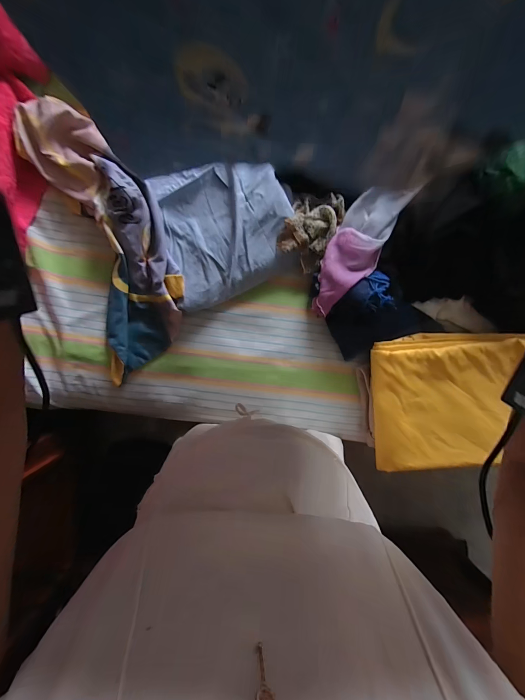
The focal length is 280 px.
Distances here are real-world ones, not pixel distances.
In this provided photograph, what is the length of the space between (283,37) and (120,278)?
1.789ft

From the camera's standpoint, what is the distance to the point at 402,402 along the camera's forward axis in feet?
2.098

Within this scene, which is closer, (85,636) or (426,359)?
(85,636)

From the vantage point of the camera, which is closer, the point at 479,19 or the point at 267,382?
the point at 479,19

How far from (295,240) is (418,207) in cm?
25.5

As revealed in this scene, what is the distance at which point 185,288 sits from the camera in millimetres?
644

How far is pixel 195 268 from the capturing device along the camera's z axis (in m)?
0.657

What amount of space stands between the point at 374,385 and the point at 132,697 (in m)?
0.622

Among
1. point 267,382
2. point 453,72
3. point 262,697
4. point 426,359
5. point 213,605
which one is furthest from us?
point 267,382

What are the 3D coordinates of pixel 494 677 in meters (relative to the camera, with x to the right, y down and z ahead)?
(0.129, 0.182, 0.156)

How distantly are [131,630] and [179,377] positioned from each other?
57.3 centimetres

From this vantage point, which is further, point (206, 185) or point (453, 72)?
point (206, 185)

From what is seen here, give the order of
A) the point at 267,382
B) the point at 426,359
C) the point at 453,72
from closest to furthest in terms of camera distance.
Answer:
the point at 453,72 → the point at 426,359 → the point at 267,382

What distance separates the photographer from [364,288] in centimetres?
62.1

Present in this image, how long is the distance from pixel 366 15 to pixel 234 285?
19.02 inches

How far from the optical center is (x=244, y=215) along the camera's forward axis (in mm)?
633

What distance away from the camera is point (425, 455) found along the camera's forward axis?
0.655 metres

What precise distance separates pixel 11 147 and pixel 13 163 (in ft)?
0.097

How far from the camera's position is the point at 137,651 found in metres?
0.163

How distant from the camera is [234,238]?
636 millimetres

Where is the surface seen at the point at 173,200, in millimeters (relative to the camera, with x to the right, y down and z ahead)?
(-208, -348, 659)

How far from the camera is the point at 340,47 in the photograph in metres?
0.247

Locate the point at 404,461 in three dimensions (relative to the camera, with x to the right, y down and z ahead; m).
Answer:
(0.329, 0.258, 0.654)
